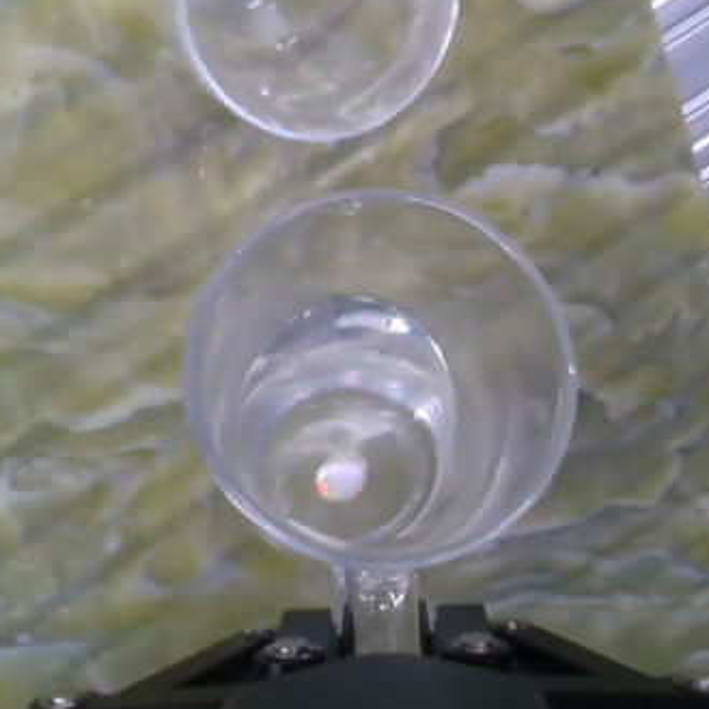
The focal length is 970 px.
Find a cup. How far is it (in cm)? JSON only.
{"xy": [313, 48], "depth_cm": 40.6}
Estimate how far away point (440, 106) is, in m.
0.438
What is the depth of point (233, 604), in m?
0.528
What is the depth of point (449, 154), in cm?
45.0
